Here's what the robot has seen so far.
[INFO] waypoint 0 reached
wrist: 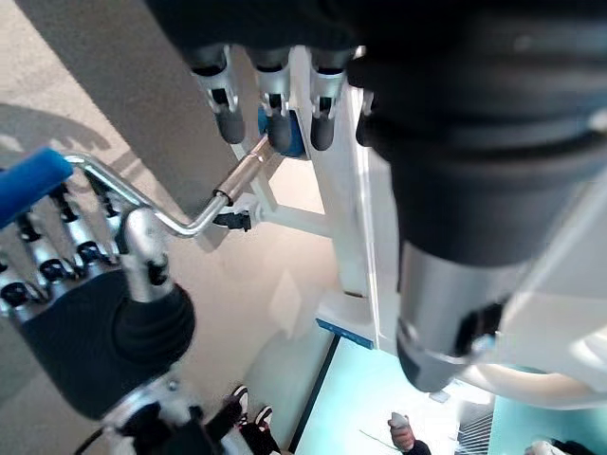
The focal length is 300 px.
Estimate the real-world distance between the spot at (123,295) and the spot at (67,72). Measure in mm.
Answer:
About 438 millimeters.
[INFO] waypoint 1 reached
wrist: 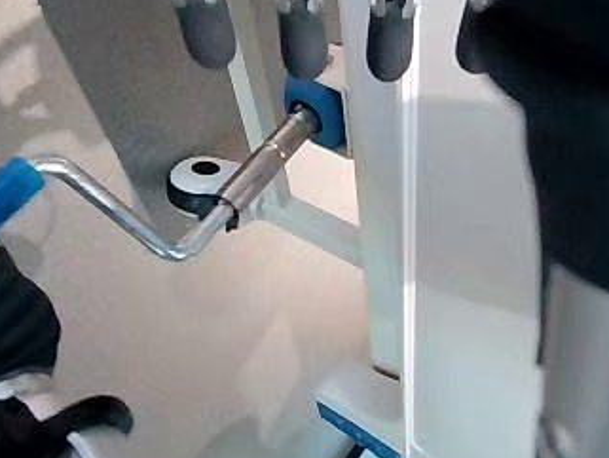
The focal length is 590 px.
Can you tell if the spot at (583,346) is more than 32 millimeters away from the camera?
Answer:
Yep.
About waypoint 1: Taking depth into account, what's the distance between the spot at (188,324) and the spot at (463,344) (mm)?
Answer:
About 597 millimeters.
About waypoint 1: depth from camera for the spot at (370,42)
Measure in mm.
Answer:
About 188 millimeters.
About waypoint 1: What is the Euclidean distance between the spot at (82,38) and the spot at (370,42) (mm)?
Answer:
About 512 millimeters.
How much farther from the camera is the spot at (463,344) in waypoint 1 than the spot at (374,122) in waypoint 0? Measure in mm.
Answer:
298 millimeters.
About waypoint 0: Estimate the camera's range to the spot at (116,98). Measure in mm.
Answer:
About 459 millimeters.
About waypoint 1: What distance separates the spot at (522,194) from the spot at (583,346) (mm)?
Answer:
About 205 millimeters.
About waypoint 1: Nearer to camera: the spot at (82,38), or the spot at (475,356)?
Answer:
The spot at (475,356).
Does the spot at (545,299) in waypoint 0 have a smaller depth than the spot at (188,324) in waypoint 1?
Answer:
Yep.
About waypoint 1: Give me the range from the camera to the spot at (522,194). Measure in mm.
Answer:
About 268 millimeters.
